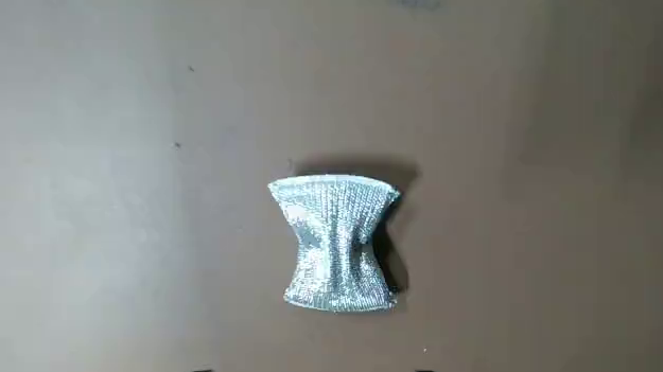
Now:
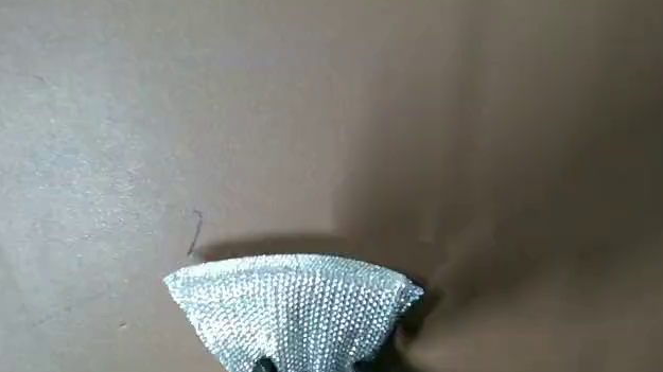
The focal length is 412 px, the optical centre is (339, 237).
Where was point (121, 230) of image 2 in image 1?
[251, 170]
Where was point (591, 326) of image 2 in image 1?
[489, 221]
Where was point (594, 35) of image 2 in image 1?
[465, 76]
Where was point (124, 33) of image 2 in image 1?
[268, 76]
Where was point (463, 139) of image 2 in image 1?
[415, 121]
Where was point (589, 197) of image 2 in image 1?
[475, 148]
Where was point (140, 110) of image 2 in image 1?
[270, 110]
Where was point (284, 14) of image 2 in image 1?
[337, 68]
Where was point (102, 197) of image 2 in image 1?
[244, 152]
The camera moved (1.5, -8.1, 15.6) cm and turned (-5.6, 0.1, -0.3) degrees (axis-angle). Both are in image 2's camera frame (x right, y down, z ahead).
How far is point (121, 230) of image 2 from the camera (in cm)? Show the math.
Match in image 1: (251, 170)
Lens distortion: small
Corrected for the turn = (251, 170) rotated by (5.6, -0.1, 0.3) degrees = (249, 127)
Parallax in x = 249 - 121 = 128 px
Pixels from centre = 249 - 339 = -90 px
Depth = (focal length × move right - pixels from centre × move ahead) / parallax = (412 × 1.5 - (-90) × 15.6) / 128 = (618 - (-1404)) / 128 = 2022 / 128 = 15.8 cm
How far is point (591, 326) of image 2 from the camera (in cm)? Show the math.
Match in image 1: (489, 221)
Lens distortion: small
Corrected for the turn = (489, 221) rotated by (5.6, -0.1, 0.3) degrees = (490, 181)
Parallax in y = 181 - 326 = -145 px
Pixels from centre = 181 - 237 = -56 px
Depth = (focal length × move down - pixels from centre × move ahead) / parallax = (412 × (-8.1) - (-56) × 15.6) / (-145) = (-3337.2 - (-873.6)) / (-145) = -2463.6 / (-145) = 17.0 cm
